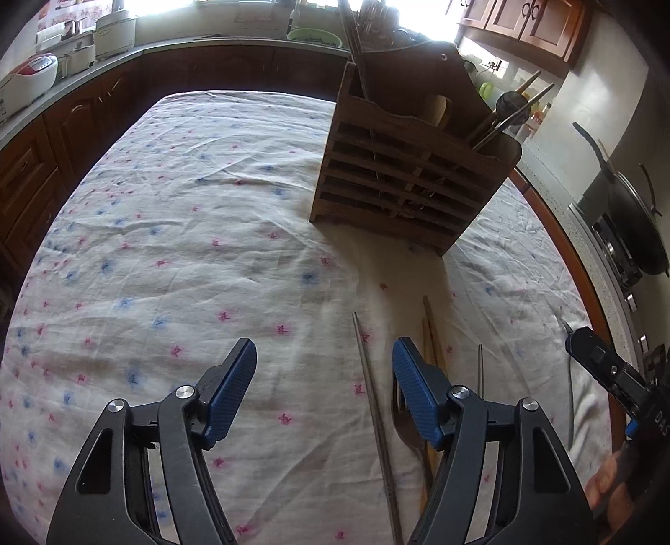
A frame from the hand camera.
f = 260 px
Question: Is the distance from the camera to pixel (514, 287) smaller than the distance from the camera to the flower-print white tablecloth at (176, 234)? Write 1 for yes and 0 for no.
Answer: 0

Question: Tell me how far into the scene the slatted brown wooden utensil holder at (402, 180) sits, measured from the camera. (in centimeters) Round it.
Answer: Approximately 19 centimeters.

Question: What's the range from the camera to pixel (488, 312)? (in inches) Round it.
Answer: Approximately 9 inches.

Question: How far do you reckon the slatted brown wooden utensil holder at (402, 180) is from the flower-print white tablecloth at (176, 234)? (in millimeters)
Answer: Approximately 185 millimeters.

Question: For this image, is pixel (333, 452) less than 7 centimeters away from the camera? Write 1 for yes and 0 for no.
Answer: 0

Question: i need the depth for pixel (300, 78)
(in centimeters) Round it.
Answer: Approximately 99 centimeters.

